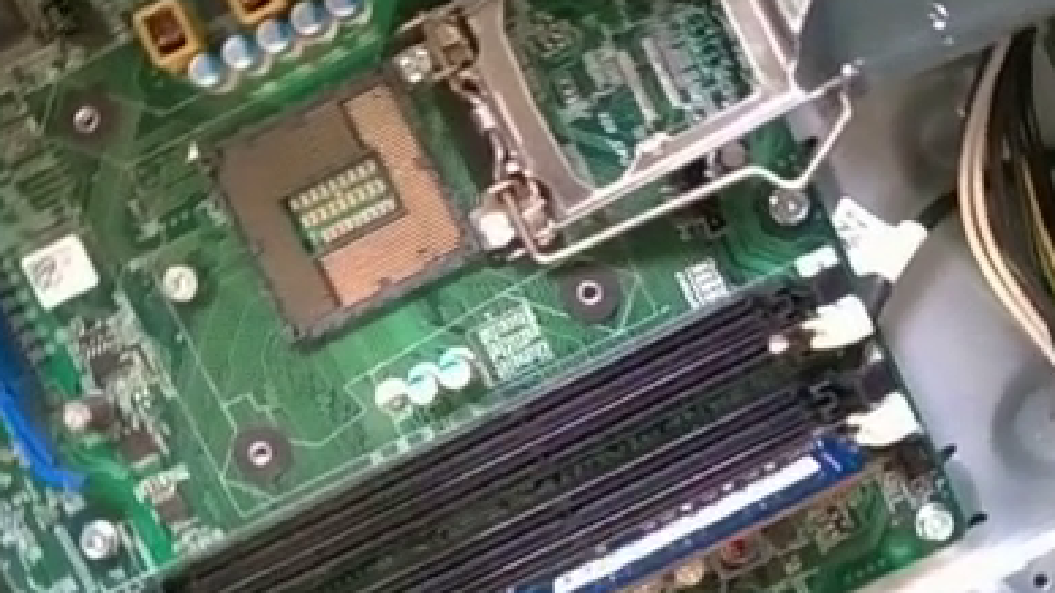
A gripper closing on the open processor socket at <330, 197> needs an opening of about 3.9 centimetres.
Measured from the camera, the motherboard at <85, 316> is 21.8 centimetres away.
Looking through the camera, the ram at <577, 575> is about 20.3 centimetres away.
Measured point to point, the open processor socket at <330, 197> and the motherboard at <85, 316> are 5.6 centimetres apart.
